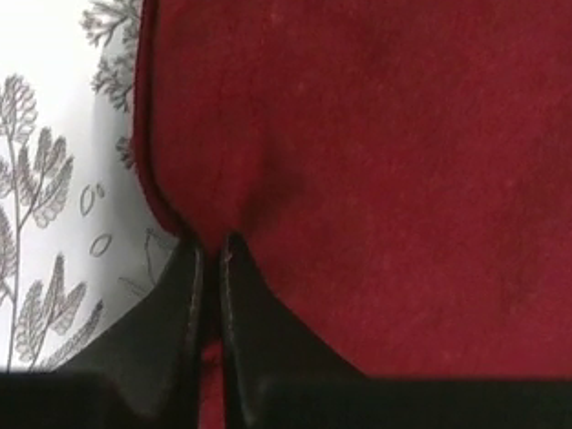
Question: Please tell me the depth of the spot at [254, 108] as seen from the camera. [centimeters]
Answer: 14.2cm from the camera.

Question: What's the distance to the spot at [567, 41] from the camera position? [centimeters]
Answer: Somewhere near 15.0cm.

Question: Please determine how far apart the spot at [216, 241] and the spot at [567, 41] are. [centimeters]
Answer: About 8.3cm.

